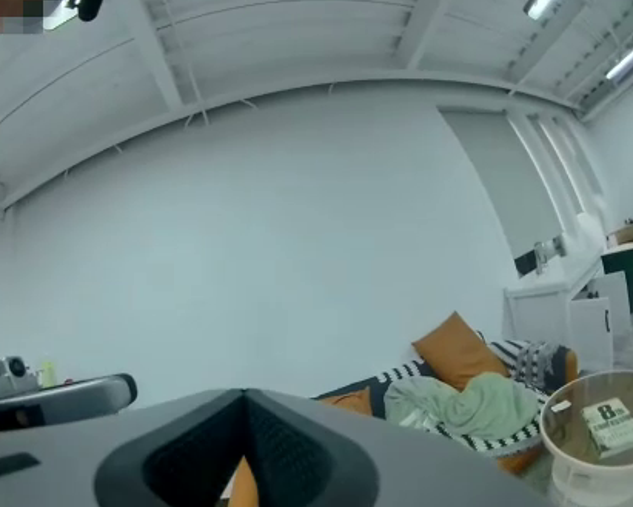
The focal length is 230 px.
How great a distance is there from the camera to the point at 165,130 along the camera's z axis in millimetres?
1465

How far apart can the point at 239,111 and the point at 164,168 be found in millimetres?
732

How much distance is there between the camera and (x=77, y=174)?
4.062ft

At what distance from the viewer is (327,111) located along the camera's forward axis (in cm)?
172.8

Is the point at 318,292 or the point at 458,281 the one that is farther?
the point at 458,281

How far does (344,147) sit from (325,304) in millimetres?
1104

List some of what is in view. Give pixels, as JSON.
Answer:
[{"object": "round white side table", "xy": [607, 484]}, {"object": "sofa", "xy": [519, 439]}]

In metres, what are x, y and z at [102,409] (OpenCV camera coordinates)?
(-0.136, 0.105, 0.091)

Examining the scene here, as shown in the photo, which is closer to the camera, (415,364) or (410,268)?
(415,364)

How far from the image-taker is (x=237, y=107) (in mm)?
1616

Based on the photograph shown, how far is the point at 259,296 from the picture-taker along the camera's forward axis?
4.227 feet

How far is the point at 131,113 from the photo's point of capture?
1215 mm

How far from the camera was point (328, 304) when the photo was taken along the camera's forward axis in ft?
4.441

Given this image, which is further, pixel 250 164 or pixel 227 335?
pixel 250 164

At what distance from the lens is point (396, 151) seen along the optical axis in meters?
1.734

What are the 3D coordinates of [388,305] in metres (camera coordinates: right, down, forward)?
(0.445, 0.308, 1.420)

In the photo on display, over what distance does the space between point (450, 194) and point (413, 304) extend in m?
0.890

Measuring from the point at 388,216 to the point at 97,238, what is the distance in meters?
2.015
